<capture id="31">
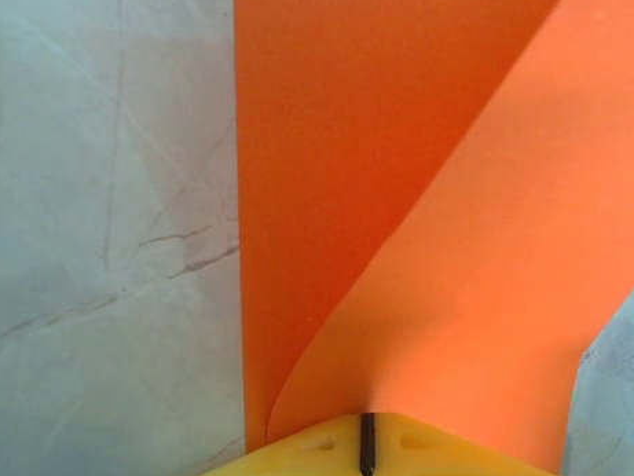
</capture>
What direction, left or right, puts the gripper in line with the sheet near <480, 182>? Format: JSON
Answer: {"value": "right"}
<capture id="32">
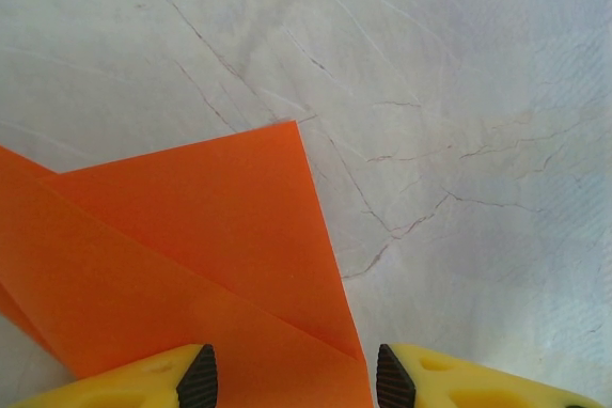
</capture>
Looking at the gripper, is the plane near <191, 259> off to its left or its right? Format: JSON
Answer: {"value": "left"}
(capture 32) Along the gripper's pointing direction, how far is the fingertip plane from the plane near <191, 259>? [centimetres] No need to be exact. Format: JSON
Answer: {"value_cm": 1}
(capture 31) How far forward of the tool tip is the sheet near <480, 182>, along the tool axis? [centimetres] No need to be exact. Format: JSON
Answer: {"value_cm": 2}
